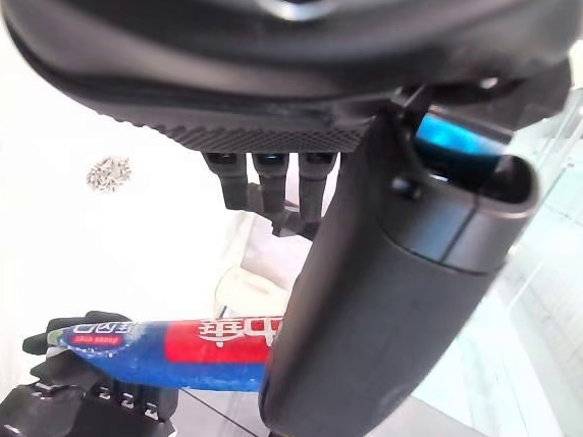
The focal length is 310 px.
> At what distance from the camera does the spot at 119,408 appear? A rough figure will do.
Estimated at 17 centimetres.
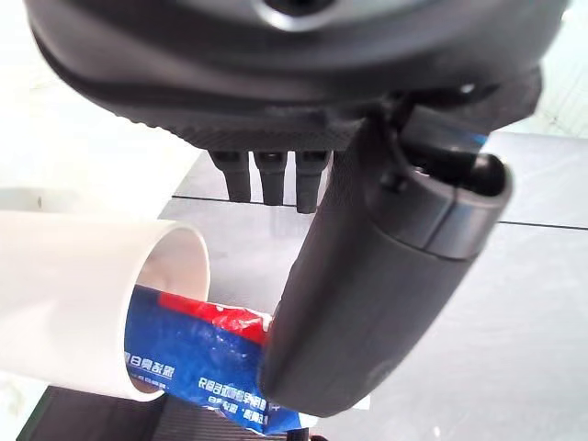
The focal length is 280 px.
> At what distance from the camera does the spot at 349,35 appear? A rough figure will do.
Estimated at 4 centimetres.
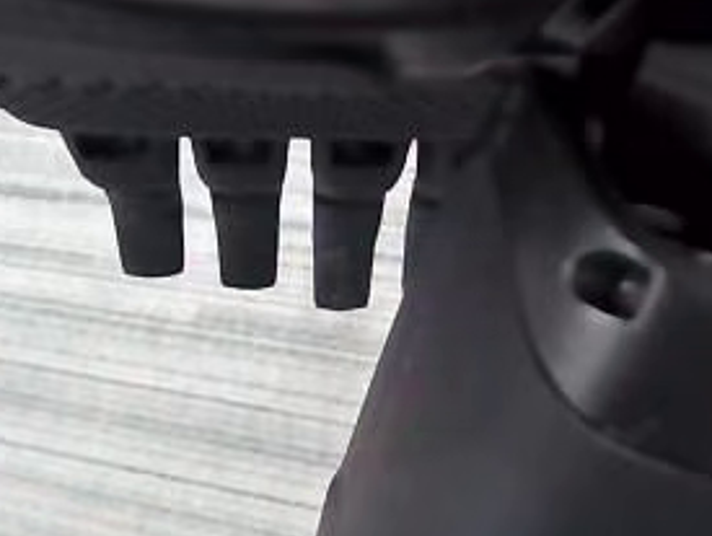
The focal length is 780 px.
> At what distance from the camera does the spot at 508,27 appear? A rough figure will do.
Estimated at 6 centimetres.
